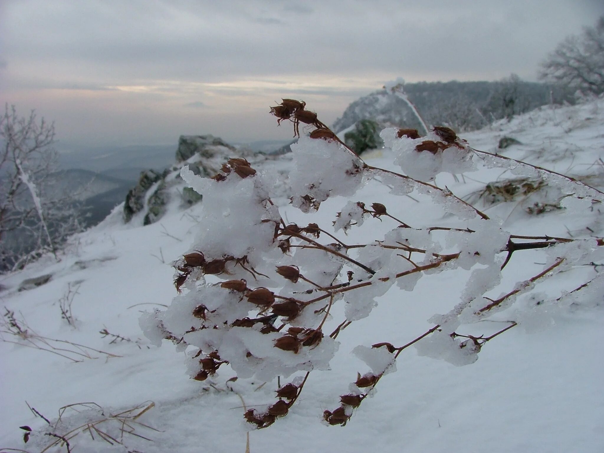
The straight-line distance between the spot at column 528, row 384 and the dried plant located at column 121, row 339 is 720 millimetres.
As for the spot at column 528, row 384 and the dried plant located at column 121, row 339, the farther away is the dried plant located at column 121, row 339.
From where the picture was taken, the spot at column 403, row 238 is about 467 millimetres away.
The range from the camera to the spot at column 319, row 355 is 398 millimetres.
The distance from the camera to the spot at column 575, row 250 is 445 millimetres.
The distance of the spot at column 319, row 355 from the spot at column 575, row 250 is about 259 millimetres.
